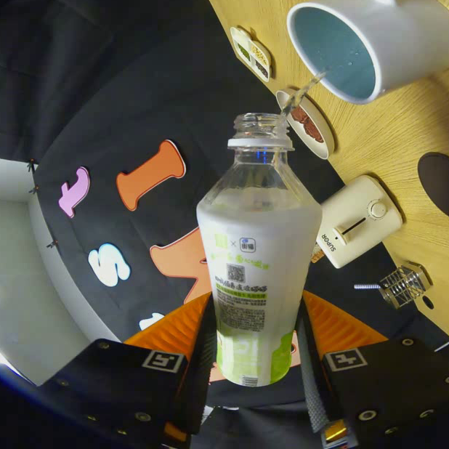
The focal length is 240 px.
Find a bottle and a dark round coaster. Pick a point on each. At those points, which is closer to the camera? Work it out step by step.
Bottle: pixel (258, 245), depth ≈ 9.2 cm
Dark round coaster: pixel (448, 186), depth ≈ 20.5 cm
Depths: 9.2 < 20.5
Closer to the camera: bottle
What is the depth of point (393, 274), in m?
0.481
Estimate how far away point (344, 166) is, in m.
0.516
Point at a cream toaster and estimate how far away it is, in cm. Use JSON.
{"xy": [359, 220], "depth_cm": 36.5}
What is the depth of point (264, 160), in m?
0.105
